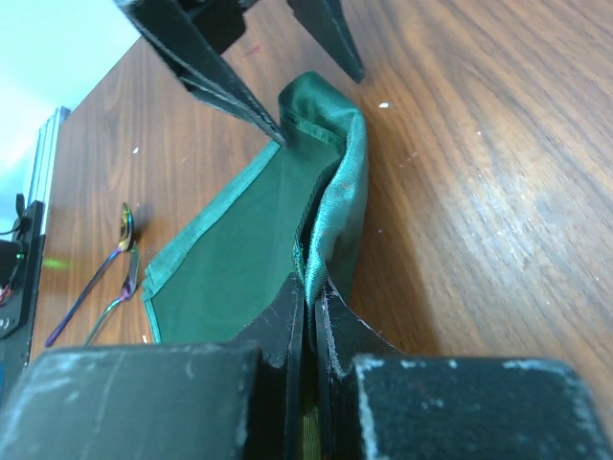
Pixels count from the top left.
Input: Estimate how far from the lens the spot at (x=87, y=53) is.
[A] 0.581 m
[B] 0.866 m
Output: [A]
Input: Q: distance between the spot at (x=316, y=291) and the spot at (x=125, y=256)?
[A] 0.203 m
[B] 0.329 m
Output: [B]
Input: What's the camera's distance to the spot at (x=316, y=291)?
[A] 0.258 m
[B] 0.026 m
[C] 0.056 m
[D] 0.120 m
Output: [D]
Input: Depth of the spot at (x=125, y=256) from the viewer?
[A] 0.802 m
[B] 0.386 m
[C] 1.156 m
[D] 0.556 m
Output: [B]
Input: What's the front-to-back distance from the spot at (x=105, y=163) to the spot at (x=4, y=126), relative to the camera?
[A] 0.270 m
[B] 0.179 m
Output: [B]
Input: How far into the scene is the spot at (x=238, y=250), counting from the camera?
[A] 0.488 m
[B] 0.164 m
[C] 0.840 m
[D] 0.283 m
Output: [D]
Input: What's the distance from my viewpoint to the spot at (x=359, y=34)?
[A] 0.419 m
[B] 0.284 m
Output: [B]
